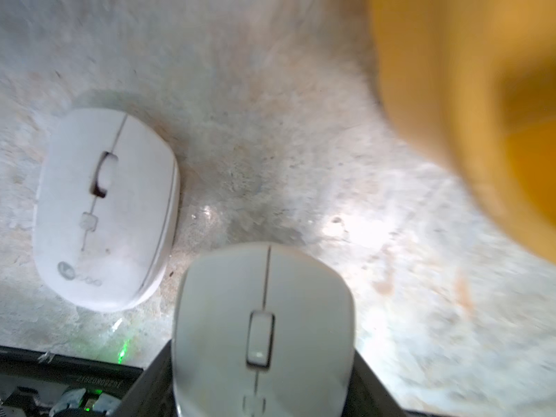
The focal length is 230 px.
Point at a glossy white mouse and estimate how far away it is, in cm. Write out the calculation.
Pixel: (109, 186)
Endpoints: (91, 309), (120, 112)
Size in the image = √((120 − 91)² + (309 − 112)²) = 199 px
Real size ≈ 8.6 cm
Distance from the camera = focal length × real size / size in the image = 230 × 8.6 / 199 = 9.9 cm
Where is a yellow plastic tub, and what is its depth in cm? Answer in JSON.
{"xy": [526, 41], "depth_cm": 8.7}
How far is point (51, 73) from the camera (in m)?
0.102
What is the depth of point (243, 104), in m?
0.100
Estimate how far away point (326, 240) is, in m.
0.121
